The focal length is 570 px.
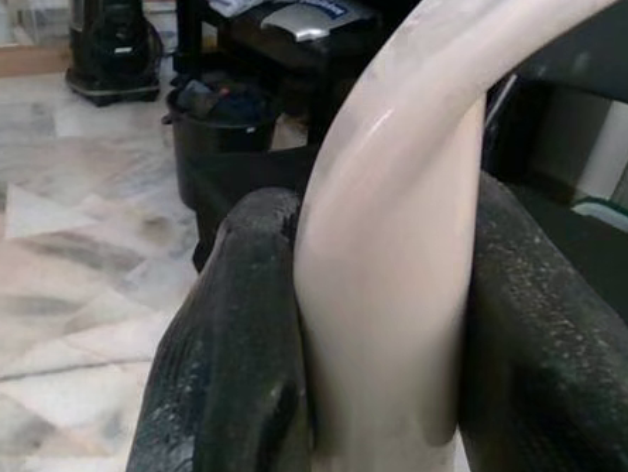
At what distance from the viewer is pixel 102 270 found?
1193mm

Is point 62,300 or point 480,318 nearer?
point 480,318

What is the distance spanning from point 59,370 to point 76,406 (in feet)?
0.28

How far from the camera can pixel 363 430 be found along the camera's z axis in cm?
7.5

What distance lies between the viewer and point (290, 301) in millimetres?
68

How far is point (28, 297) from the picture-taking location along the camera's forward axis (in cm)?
110.4

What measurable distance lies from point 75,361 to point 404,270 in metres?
1.05

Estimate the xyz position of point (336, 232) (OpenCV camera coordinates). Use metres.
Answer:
(0.002, 0.000, 0.062)

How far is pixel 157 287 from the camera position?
1.17 metres

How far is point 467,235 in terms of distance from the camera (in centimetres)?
6.4

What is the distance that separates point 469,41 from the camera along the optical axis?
80 mm

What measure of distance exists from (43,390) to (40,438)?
0.296 ft

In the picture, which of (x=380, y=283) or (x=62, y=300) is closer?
(x=380, y=283)

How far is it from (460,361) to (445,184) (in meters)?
0.02

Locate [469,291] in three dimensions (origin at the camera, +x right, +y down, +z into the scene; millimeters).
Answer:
(17, 6, 65)

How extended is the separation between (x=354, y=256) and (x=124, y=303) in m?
1.14

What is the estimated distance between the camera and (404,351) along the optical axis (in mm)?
68

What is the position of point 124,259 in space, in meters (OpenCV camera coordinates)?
(-0.412, 0.049, 1.231)

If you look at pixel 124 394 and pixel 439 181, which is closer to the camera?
pixel 439 181

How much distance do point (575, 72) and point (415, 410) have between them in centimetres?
82.5

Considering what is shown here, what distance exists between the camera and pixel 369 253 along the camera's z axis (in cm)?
6.2
